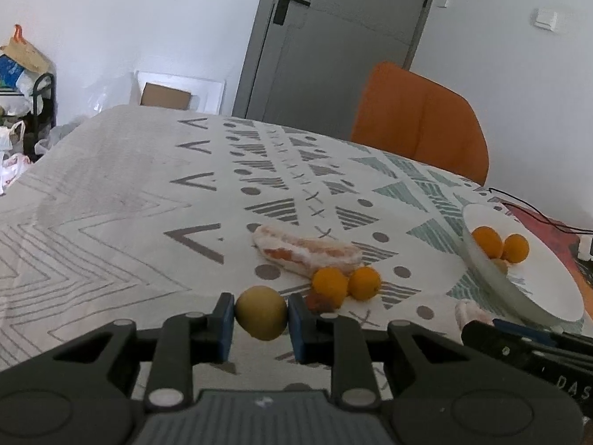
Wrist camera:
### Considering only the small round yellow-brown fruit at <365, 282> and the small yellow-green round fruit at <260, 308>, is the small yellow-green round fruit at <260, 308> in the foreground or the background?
The foreground

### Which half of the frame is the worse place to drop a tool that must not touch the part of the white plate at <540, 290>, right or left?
Right

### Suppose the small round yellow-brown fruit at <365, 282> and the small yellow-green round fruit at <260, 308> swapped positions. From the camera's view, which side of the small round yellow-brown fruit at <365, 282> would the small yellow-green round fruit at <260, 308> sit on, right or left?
Right

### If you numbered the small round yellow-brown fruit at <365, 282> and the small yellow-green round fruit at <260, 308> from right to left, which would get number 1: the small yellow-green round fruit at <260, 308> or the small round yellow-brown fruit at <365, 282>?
The small round yellow-brown fruit

